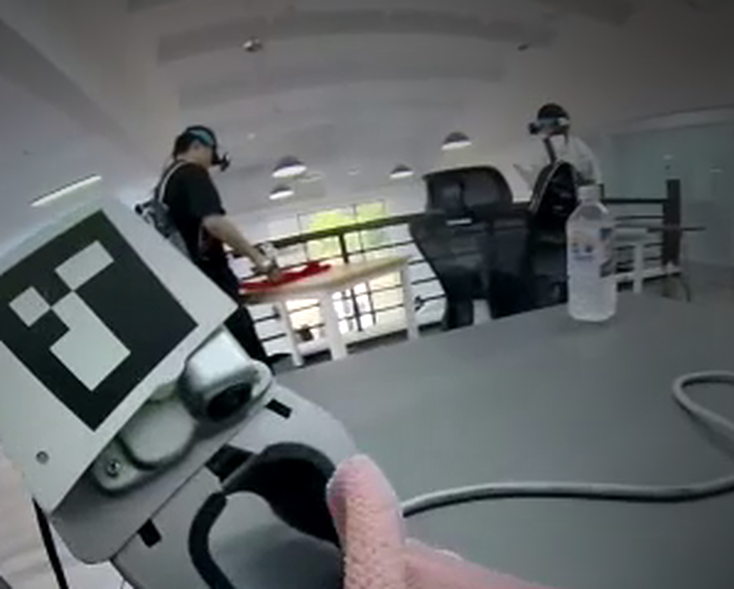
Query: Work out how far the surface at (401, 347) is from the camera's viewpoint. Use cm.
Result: The surface at (401, 347) sits 55.9 centimeters from the camera.
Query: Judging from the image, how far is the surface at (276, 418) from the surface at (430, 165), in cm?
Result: The surface at (276, 418) and the surface at (430, 165) are 584.4 centimeters apart.
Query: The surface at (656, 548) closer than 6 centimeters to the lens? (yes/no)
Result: No
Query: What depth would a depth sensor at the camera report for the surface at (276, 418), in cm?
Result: Relative to the camera, the surface at (276, 418) sits at a depth of 15.5 centimeters.
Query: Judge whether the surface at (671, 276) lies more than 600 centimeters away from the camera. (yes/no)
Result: No
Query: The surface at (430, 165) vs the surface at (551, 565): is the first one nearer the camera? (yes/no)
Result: No
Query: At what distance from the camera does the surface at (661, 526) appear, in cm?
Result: Measured from the camera, the surface at (661, 526) is 14.5 centimeters away.
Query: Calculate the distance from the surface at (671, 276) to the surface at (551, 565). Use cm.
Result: As the crow flies, the surface at (671, 276) to the surface at (551, 565) is 526.8 centimeters.
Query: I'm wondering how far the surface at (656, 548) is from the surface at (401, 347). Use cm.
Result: The distance separating the surface at (401, 347) and the surface at (656, 548) is roughly 44.3 centimeters.
